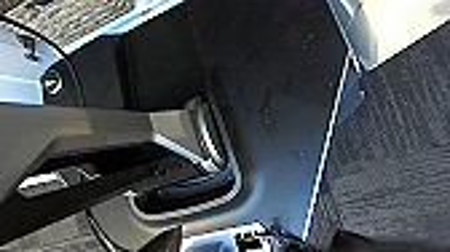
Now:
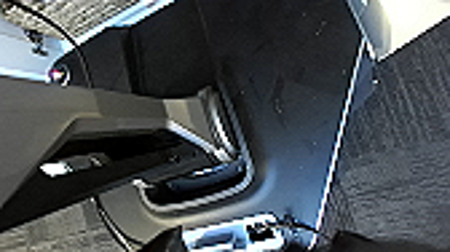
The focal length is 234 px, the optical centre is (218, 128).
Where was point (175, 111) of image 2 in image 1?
[162, 124]
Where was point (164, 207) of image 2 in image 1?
[153, 216]
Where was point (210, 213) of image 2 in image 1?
[198, 222]
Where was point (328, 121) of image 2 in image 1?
[314, 132]
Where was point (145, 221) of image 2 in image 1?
[135, 229]
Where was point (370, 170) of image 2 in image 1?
[360, 178]
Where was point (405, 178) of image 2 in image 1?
[394, 186]
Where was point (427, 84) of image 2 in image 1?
[414, 94]
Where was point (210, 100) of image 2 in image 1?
[199, 111]
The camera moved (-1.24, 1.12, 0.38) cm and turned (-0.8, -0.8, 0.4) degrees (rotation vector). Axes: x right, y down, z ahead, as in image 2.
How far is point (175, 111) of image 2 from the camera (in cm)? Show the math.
In image 1: (162, 124)
Lens distortion: small
With the camera's turn undone = (162, 124) rotated by (0.8, 0.8, -0.4) degrees = (165, 121)
Parallax in x = 165 - 175 = -10 px
Pixels from centre = 165 - 218 = -53 px
Depth = (focal length * move right - pixels from centre * move ahead) / parallax = (234 * (-1.24) - (-53) * 0.38) / (-10) = (-290.16 - (-20.14)) / (-10) = -270.02 / (-10) = 27.0 cm
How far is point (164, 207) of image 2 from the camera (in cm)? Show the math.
In image 1: (153, 216)
Lens distortion: small
With the camera's turn undone = (153, 216) rotated by (0.8, 0.8, -0.4) degrees = (157, 212)
Parallax in x = 157 - 164 = -7 px, too small to triangulate
Estimated depth: about 40.9 cm
